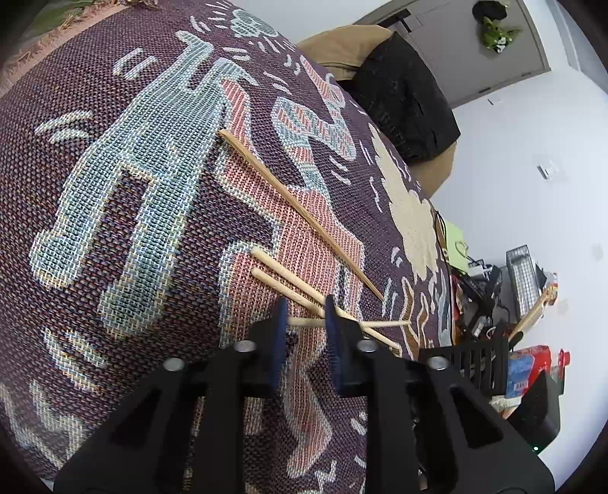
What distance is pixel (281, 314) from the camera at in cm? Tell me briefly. About 10.1 centimeters from the camera.
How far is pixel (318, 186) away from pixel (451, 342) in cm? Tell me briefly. Around 41.6 centimeters.
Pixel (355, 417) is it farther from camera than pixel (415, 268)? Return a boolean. false
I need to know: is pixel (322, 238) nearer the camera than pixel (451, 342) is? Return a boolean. true
